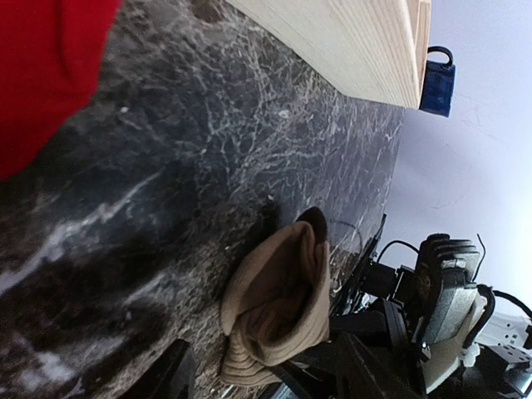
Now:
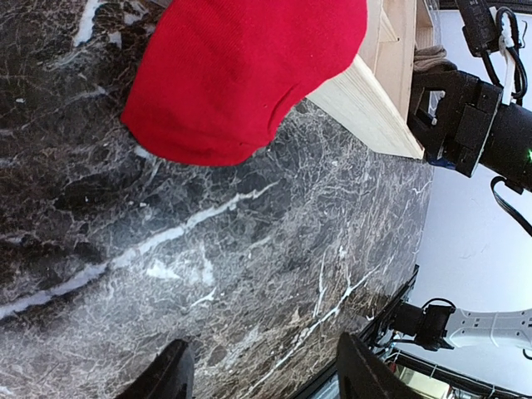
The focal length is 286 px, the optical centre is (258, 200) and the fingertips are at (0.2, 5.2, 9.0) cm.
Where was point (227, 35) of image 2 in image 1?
out of view
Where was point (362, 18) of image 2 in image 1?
out of view
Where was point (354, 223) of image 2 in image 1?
[317, 196]
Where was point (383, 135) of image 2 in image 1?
[368, 71]
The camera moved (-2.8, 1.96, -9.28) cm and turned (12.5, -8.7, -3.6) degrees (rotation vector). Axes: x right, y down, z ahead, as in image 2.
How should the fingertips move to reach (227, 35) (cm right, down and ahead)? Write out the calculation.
Same point in image 1: out of view, so can't triangulate
Depth by eye ≈ 7.7 cm
Right of the camera ≈ -1.0 cm
Down from the camera ≈ -5.1 cm
Offset = (right, down, depth) − fingertips = (-1.0, -5.1, 7.7) − (0.2, 5.2, 9.0) = (-1.2, -10.3, -1.3) cm
If I closed now, would that point be between the fingertips? no
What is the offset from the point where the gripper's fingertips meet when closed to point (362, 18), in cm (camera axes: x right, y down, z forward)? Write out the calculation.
Same point in image 1: out of view, so can't triangulate
Depth by eye ≈ 9.6 cm
Right of the camera ≈ 4.3 cm
Down from the camera ≈ -7.5 cm
Offset = (right, down, depth) − fingertips = (4.3, -7.5, 9.6) − (0.2, 5.2, 9.0) = (4.1, -12.7, 0.6) cm
If I closed now, would that point be between the fingertips? no
